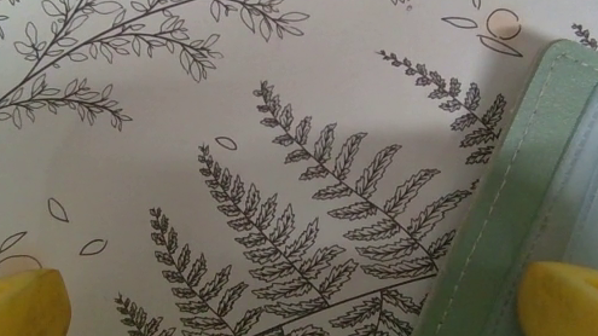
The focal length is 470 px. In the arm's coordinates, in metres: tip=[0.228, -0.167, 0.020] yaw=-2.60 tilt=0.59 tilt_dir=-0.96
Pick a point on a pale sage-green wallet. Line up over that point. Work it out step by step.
Pale sage-green wallet: at (578, 186)
Spot straight below the gripper: (301, 277)
Gap right in the picture: about 0.056 m
Gap up in the picture: about 0.019 m
Picture right, in the arm's axes = (cos(yaw), sin(yaw)) = (cos(-2.60), sin(-2.60)) = (-0.857, -0.516)
Picture up, in the arm's axes = (-sin(yaw), cos(yaw)) = (0.516, -0.857)
Move = gap right * picture right + gap up * picture up = 0.056 * (-0.857, -0.516) + 0.019 * (0.516, -0.857) = (-0.038, -0.045) m
New position = tip + move = (0.228, -0.167) + (-0.038, -0.045) = (0.190, -0.212) m
Length of the move = sqrt((-0.038)^2 + (-0.045)^2) = 0.059 m
Lined up before moving (within 0.02 m)? 0.059 >= 0.02, so no
